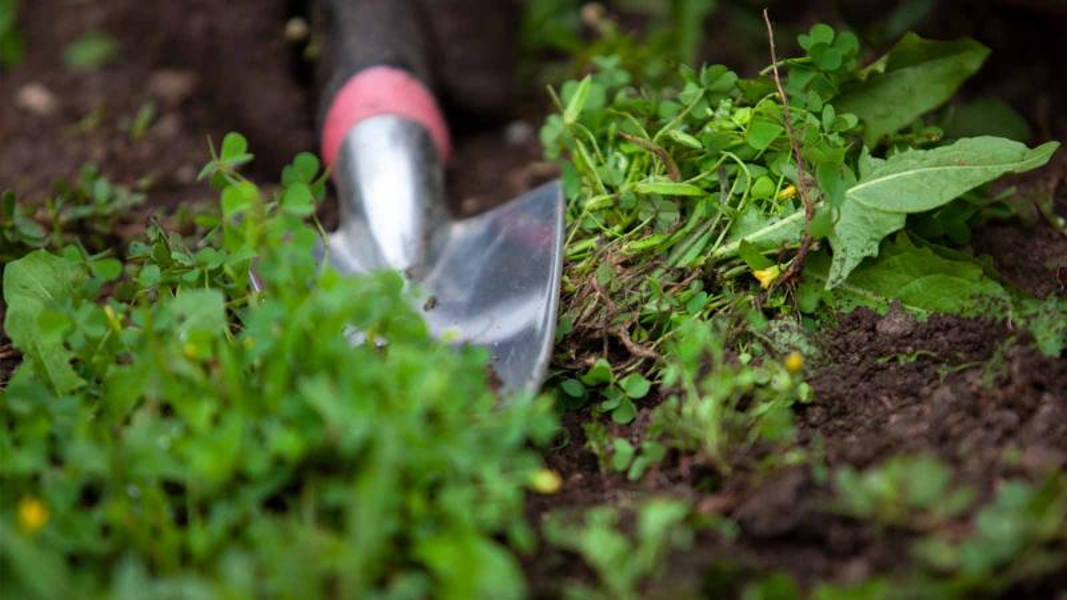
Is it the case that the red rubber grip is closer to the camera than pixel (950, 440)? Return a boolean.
False
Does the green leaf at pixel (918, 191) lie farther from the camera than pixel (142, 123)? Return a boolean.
False
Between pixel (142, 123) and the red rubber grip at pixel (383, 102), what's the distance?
12.8 centimeters.
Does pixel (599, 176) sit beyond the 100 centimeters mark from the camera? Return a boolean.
False
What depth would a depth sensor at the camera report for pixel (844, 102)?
49.4 centimeters.
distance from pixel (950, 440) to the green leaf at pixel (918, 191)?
7.8 centimeters.
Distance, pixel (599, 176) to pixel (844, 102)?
7.2 centimeters.
